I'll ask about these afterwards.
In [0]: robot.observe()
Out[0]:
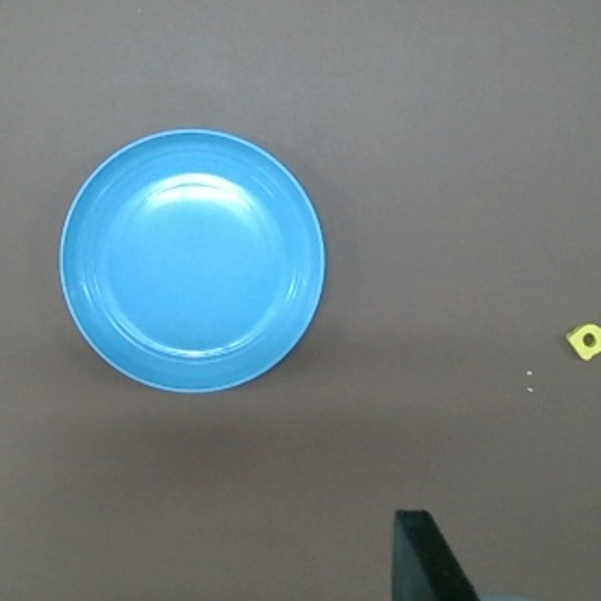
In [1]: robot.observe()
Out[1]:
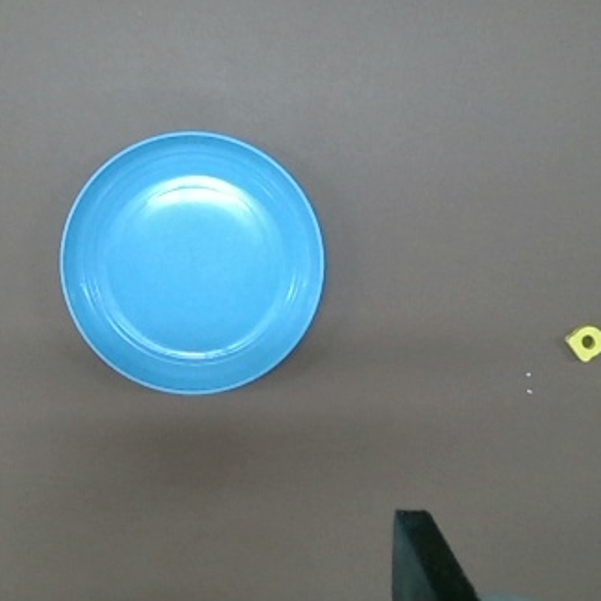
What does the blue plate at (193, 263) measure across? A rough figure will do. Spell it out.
Twenty centimetres.

